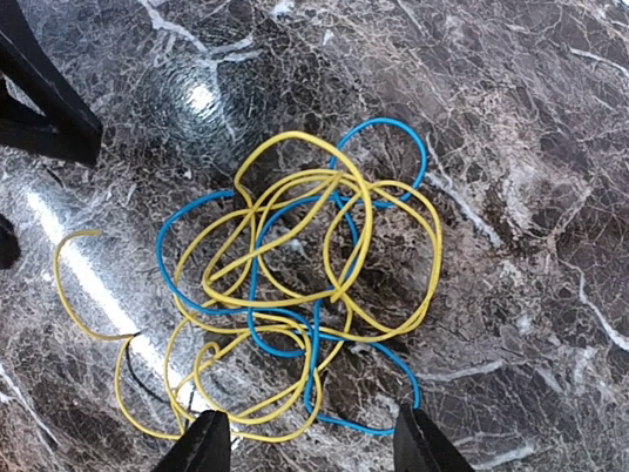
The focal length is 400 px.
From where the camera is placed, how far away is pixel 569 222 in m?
0.169

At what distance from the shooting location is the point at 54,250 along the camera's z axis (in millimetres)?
183

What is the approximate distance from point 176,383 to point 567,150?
0.728 feet

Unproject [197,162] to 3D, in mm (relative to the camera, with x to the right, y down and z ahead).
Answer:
(-55, -34, 181)

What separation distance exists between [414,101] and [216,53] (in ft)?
0.332

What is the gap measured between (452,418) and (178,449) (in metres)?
0.137

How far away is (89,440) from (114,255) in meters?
0.104

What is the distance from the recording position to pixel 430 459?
2.75 inches

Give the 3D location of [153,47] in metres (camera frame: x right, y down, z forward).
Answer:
(-0.087, -0.101, 0.188)

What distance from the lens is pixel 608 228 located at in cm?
16.7

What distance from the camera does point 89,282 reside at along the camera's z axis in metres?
0.181

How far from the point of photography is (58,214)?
18.5cm

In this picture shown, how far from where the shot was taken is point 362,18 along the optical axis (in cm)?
18.2

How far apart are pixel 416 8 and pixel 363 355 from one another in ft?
0.565

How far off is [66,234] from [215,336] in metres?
0.097

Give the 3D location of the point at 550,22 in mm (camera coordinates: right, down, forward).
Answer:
(133, -118, 176)

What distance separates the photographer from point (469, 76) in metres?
0.177

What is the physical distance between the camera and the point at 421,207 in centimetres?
17.4
